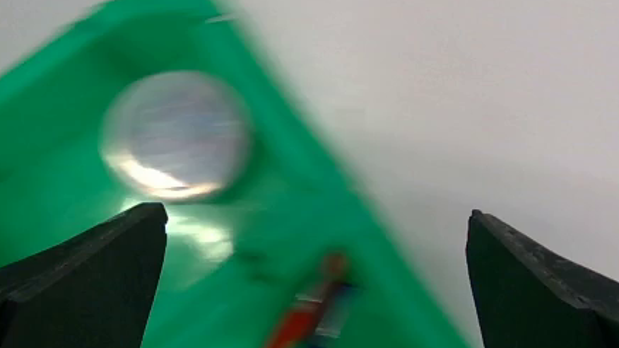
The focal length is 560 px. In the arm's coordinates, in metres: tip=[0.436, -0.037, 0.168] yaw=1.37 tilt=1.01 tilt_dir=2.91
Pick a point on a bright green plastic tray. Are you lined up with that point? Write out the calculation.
Bright green plastic tray: at (3, 176)
Where the gripper would land if it went straight down: (309, 225)
Offset right in the picture ≈ -0.154 m
Offset up in the picture ≈ 0.024 m
Picture right, in the arm's axes = (cos(yaw), sin(yaw)) = (cos(1.37), sin(1.37)) = (0.199, 0.980)
Picture up, in the arm's axes = (-sin(yaw), cos(yaw)) = (-0.980, 0.199)
Move = offset right * picture right + offset up * picture up = -0.154 * (0.199, 0.980) + 0.024 * (-0.980, 0.199) = (-0.054, -0.146) m
Goal = tip + move = (0.436, -0.037) + (-0.054, -0.146) = (0.382, -0.183) m
Length of the move = sqrt((-0.054)^2 + (-0.146)^2) = 0.156 m
Lined up (within 0.02 m)? 0.156 >= 0.02, so no
